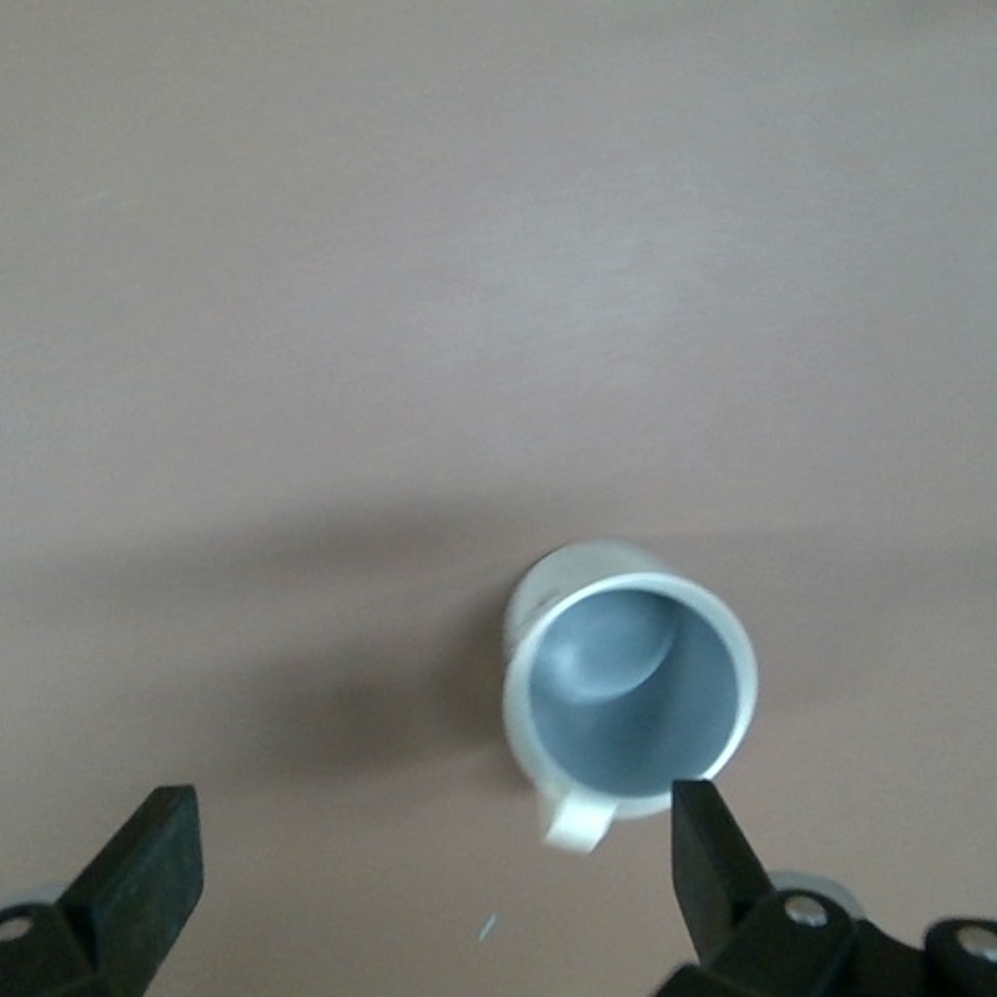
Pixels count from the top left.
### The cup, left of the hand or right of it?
right

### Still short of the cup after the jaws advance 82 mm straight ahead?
Yes

